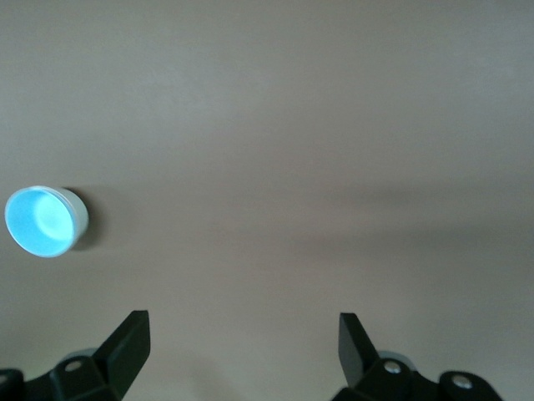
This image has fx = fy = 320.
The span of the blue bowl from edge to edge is 12.6 cm.
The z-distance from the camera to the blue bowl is 56.7 cm.
